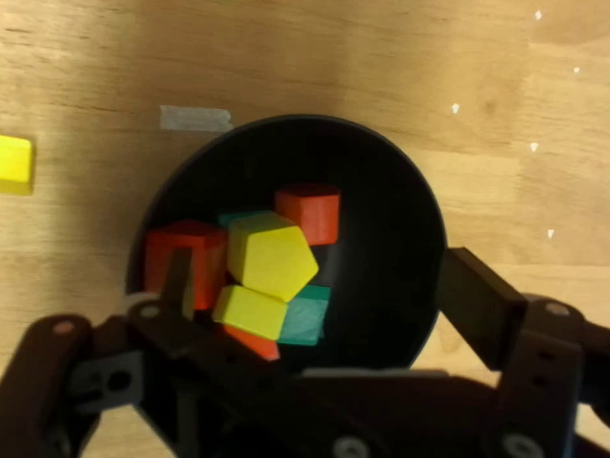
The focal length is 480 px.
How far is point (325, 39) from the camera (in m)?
0.277
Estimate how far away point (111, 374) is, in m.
0.112
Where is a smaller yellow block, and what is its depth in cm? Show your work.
Position in the image: (251, 312)
Edges: (218, 301), (282, 323)
Span in pixels = sqrt((282 - 218)^2 + (323 - 301)^2) = 68 px
True span ≈ 3.3 cm
Depth = focal length * true span / span in pixels = 480 * 3.3 / 68 = 23.3 cm
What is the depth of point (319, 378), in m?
0.096
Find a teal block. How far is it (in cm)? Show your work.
Position in the image: (303, 319)
Edges: (297, 345), (312, 284)
Span in pixels = sqrt((312 - 297)^2 + (345 - 284)^2) = 63 px
True span ≈ 3.3 cm
Depth = focal length * true span / span in pixels = 480 * 3.3 / 63 = 25.1 cm
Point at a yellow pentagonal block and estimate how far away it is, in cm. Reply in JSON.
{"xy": [277, 260], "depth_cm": 22.4}
